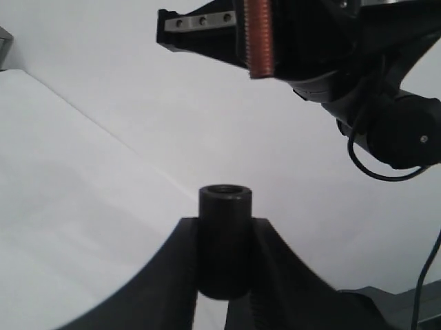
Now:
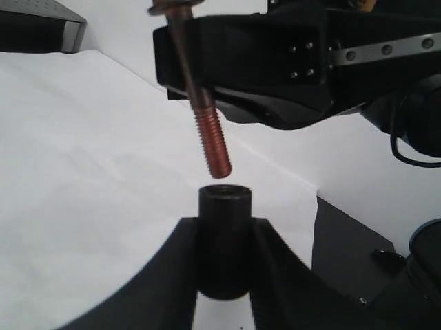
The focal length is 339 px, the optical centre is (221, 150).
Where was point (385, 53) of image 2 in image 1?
moved
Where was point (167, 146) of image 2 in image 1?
[92, 192]
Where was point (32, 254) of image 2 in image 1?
out of view
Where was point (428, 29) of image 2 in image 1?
moved
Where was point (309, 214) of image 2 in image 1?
hidden
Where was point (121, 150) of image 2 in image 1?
[36, 201]
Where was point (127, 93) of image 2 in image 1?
[52, 126]
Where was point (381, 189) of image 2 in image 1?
[302, 236]
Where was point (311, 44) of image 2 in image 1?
moved
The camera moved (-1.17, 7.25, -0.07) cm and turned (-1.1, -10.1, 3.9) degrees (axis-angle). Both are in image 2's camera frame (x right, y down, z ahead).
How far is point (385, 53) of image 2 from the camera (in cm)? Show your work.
Same point in image 1: it moved, so can't triangulate
Depth: about 12.9 cm
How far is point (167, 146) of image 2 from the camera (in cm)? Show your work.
Same point in image 1: (92, 192)
Lens distortion: small
With the camera's turn undone = (92, 192) rotated by (1.1, 10.1, -3.9) degrees = (160, 190)
Shift in y = 190 - 146 = 44 px
Pixels from centre = 190 - 150 = 40 px
Depth = (focal length * move down - pixels from centre * move ahead) / shift = (339 * 7.25 - 40 * (-0.07)) / 44 = (2457.75 - (-2.8)) / 44 = 2460.55 / 44 = 55.9 cm
